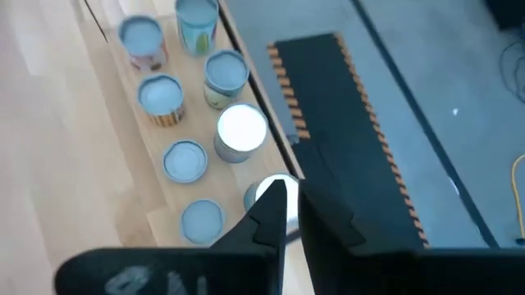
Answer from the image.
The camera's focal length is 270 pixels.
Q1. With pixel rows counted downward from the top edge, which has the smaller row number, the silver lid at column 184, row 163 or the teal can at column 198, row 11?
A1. The teal can.

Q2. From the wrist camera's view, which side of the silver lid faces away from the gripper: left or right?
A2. Left.

